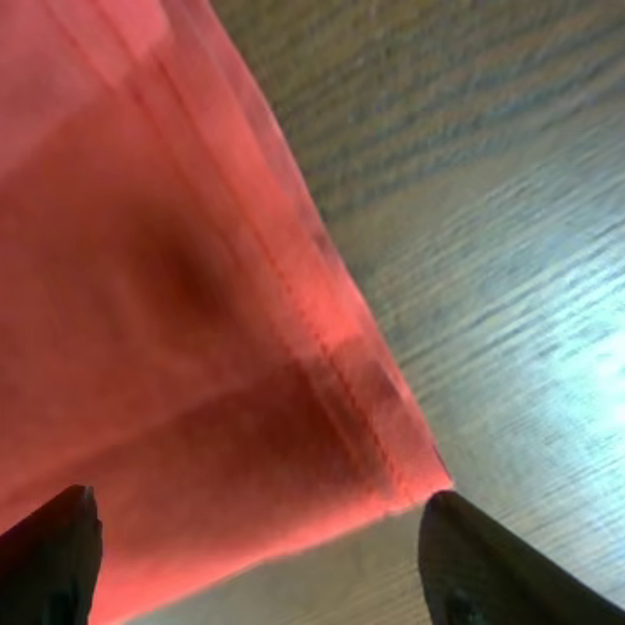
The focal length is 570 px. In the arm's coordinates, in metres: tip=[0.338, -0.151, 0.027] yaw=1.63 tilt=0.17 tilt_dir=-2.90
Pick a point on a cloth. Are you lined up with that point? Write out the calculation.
Cloth: pixel (39, 306)
Where the gripper would land: (263, 428)
Offset right in the picture ≈ -0.048 m
Offset up in the picture ≈ 0.028 m
Picture right, in the arm's axes = (cos(yaw), sin(yaw)) = (cos(1.63), sin(1.63)) = (-0.059, 0.998)
Picture up, in the arm's axes = (-sin(yaw), cos(yaw)) = (-0.998, -0.059)
Move = offset right × picture right + offset up × picture up = -0.048 × (-0.059, 0.998) + 0.028 × (-0.998, -0.059) = (-0.025, -0.050) m
Goal = tip + move = (0.338, -0.151) + (-0.025, -0.050) = (0.313, -0.201) m
Distance to move = √((-0.025)² + (-0.050)²) = 0.056 m
Lined up (within 0.02 m)? 0.056 ≥ 0.02, so no
